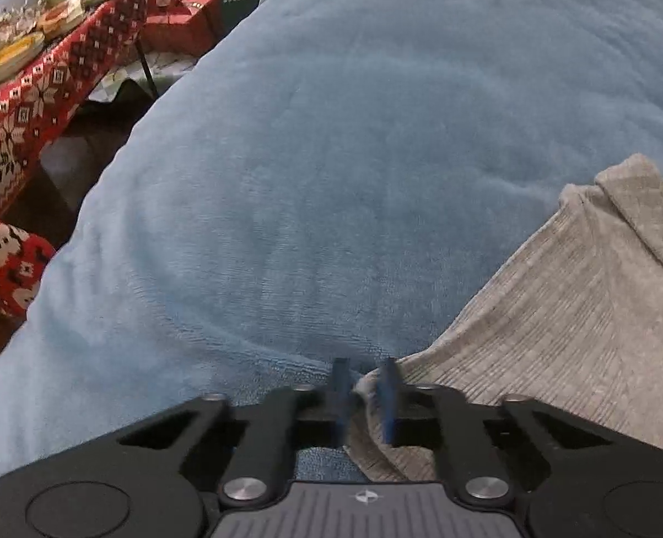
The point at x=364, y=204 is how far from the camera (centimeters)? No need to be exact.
21
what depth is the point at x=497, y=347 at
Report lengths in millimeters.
165
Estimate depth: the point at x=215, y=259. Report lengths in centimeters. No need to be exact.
20
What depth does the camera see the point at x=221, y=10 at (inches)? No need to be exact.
52
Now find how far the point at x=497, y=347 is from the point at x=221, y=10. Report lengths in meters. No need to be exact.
1.62
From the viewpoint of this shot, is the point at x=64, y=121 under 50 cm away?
no
